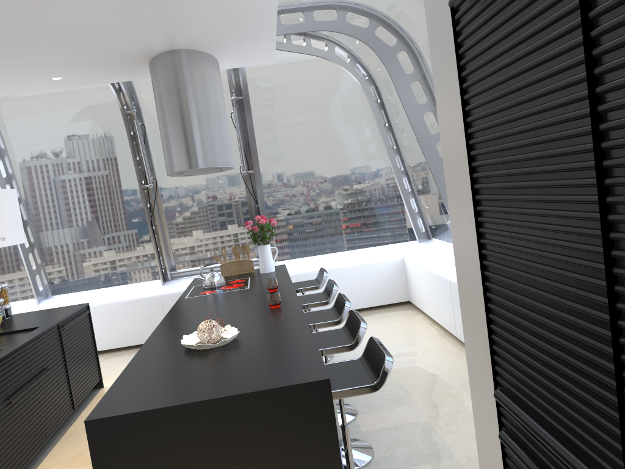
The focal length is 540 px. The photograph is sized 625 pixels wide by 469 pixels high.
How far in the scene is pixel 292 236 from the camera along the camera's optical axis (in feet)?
23.5

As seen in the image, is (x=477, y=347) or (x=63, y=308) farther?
(x=63, y=308)

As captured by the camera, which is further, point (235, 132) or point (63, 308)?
point (235, 132)

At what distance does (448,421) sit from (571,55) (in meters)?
3.08

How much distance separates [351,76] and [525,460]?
213 inches

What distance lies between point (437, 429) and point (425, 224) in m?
4.10

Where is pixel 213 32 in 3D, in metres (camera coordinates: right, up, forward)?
(-0.74, 1.51, 4.04)

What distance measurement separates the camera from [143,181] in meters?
6.57

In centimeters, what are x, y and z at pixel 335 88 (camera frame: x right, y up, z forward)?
(28, 176, 655)

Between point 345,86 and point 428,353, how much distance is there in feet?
11.0

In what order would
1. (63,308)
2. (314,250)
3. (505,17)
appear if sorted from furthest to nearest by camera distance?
(314,250) → (63,308) → (505,17)

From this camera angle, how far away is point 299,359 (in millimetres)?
2566

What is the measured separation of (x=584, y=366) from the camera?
1075mm

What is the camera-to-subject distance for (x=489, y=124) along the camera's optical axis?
1.35 meters

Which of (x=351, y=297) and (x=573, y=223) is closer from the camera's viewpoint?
(x=573, y=223)

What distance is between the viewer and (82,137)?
6.37 metres

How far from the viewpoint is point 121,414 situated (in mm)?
2188

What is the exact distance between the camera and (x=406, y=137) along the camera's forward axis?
20.9ft

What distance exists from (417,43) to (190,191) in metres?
3.37

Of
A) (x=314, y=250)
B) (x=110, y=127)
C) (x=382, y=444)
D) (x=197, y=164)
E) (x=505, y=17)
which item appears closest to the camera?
(x=505, y=17)

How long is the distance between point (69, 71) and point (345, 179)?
3.53m

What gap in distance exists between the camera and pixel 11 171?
6377 mm

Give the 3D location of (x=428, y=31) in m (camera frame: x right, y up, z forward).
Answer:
(0.37, 0.65, 1.74)
